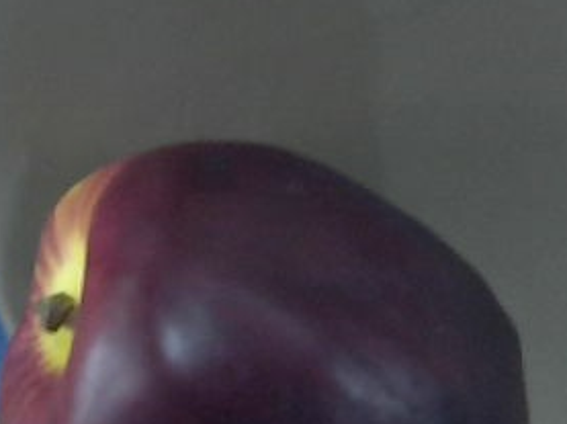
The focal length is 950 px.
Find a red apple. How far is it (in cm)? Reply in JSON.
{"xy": [265, 400], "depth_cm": 13.1}
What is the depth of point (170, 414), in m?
0.13
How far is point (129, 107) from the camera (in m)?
0.18
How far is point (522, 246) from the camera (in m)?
0.19
